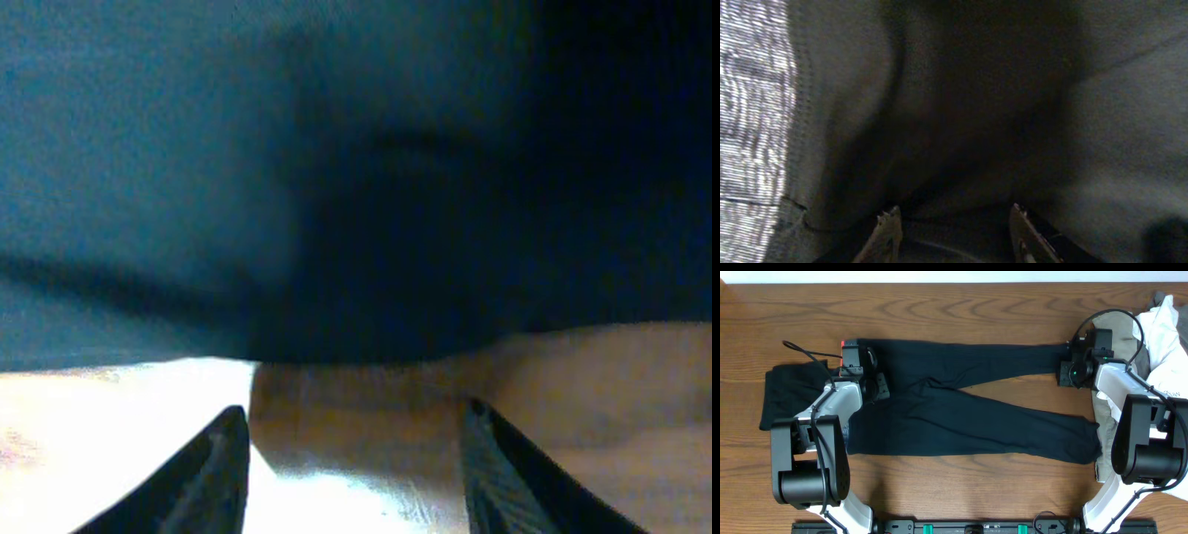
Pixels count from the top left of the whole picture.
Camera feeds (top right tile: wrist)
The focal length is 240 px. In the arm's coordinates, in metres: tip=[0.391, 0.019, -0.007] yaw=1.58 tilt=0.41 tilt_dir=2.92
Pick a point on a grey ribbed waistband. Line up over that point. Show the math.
Grey ribbed waistband: pixel (753, 109)
Going straight down, the gripper lands at: (953, 214)
Error right in the picture ≈ -0.075 m
Error up in the picture ≈ 0.042 m
Picture right, in the arm's axes = (cos(yaw), sin(yaw)) = (cos(1.58), sin(1.58)) = (-0.009, 1.000)
Picture up, in the arm's axes = (-sin(yaw), cos(yaw)) = (-1.000, -0.009)
Move = error right × picture right + error up × picture up = -0.075 × (-0.009, 1.000) + 0.042 × (-1.000, -0.009) = (-0.041, -0.075) m
New position = tip + move = (0.391, 0.019) + (-0.041, -0.075) = (0.350, -0.056) m
Length of the move = √((-0.041)² + (-0.075)²) = 0.085 m
Lined up before the move (within 0.02 m)? 0.085 ≥ 0.02, so no
